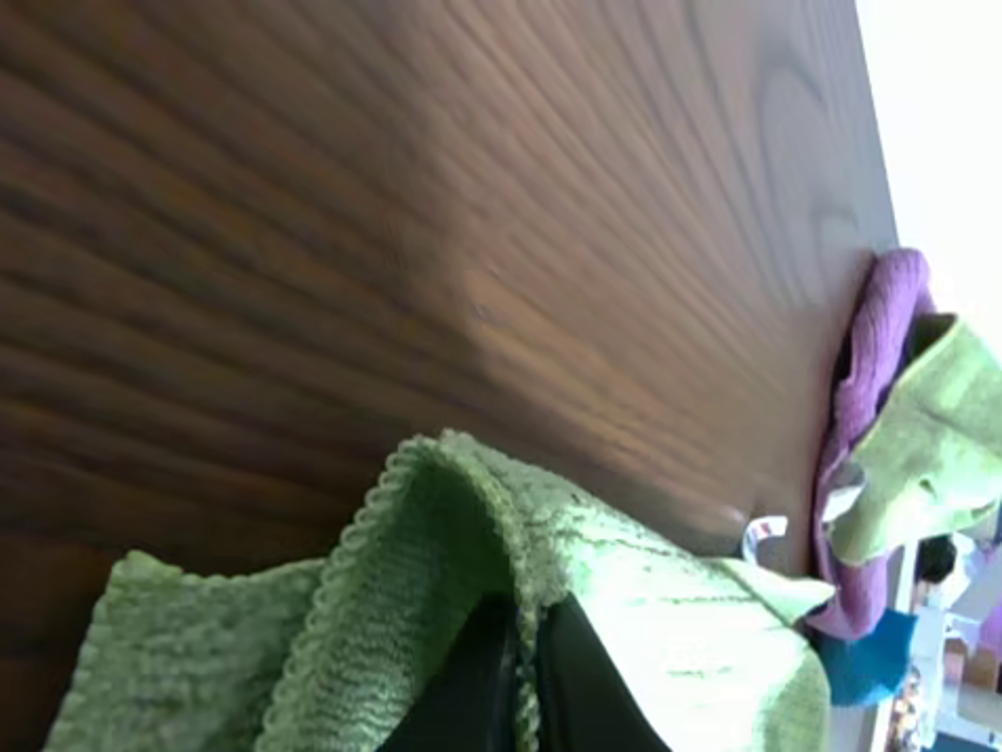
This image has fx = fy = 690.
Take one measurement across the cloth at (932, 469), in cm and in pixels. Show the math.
True size ≈ 13.7 cm
Edges: (895, 546), (990, 353)
Size in pixels = √((990 - 895)² + (546 - 353)²) = 215 px
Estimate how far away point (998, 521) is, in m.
1.175
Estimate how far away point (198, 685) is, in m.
0.080
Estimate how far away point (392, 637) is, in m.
0.101
